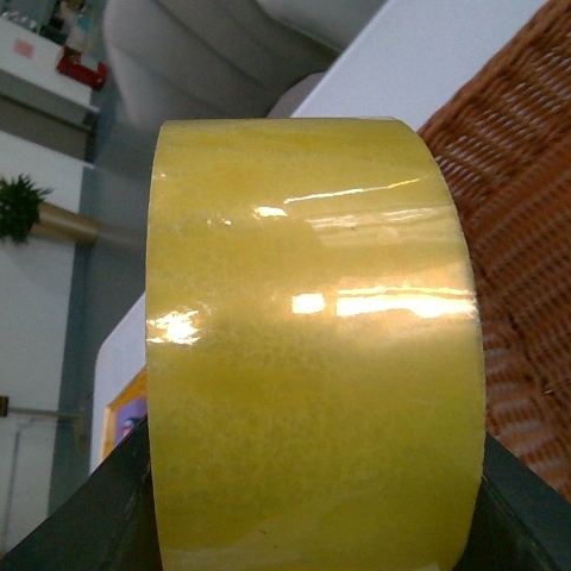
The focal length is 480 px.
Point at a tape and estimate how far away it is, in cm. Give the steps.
Pixel: (306, 321)
Edges: (146, 344), (482, 344)
Span in pixels = 482 - 146 = 336 px
Real span ≈ 4.7 cm
Distance = focal length × real span / span in pixels = 480 × 4.7 / 336 = 6.7 cm
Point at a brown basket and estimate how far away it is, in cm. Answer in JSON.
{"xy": [569, 237], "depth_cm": 27.6}
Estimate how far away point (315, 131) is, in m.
0.08
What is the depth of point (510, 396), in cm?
26.3
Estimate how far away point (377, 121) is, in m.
0.09
